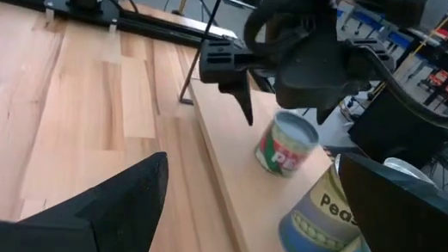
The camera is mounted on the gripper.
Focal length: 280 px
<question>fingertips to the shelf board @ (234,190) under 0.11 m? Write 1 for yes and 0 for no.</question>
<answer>0</answer>
